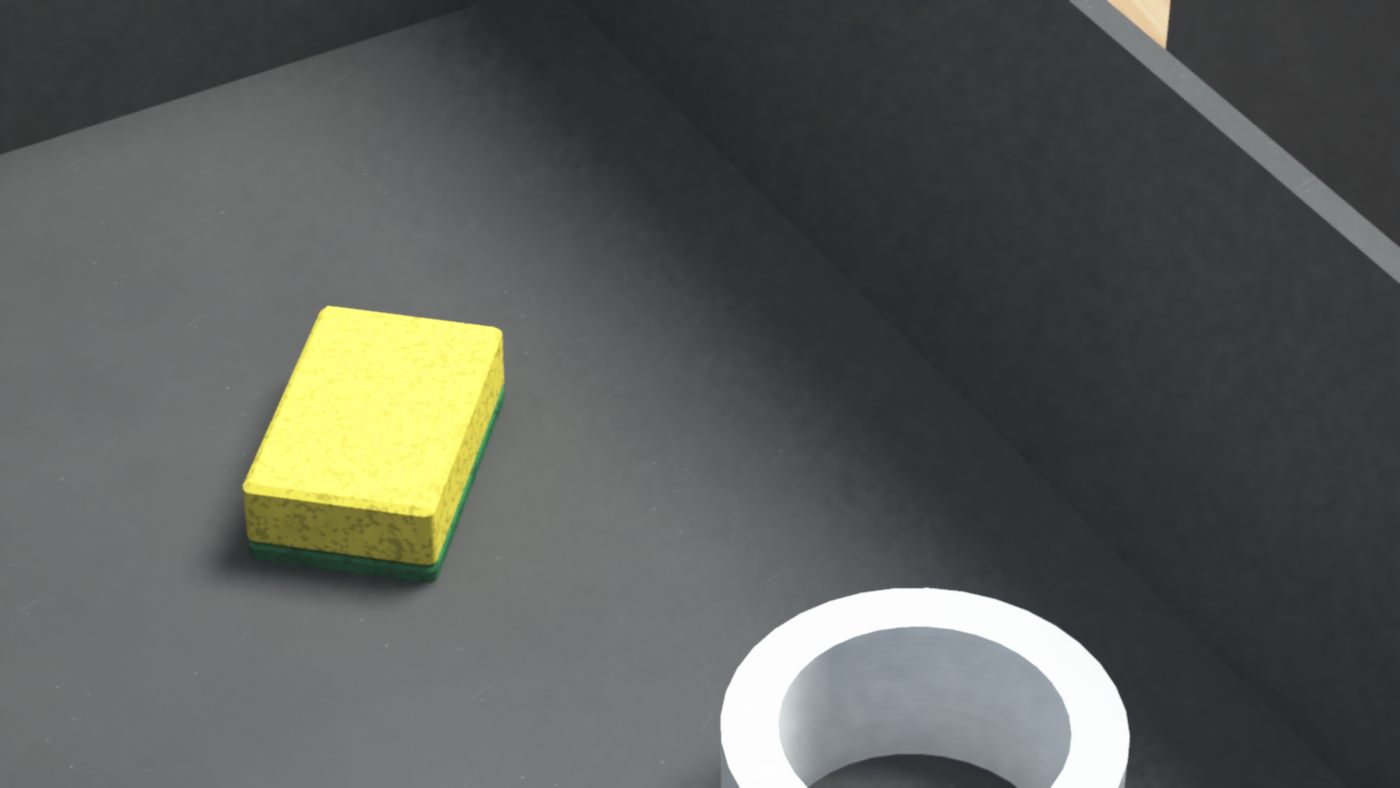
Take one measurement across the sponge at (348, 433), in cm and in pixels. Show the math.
Actual size ≈ 6.1 cm
Endpoints: (278, 407), (474, 480)
Size in pixels = √((474 − 278)² + (480 − 407)²) = 209 px
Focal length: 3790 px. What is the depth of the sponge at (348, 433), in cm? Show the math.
Distance from the camera = focal length × actual size / size in pixels = 3790 × 6.1 / 209 = 110.6 cm
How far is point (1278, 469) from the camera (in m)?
1.01
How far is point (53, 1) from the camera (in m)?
1.23
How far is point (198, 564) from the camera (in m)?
1.10
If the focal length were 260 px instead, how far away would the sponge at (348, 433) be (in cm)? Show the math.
Distance from the camera = focal length × actual size / size in pixels = 260 × 6.1 / 209 = 7.6 cm
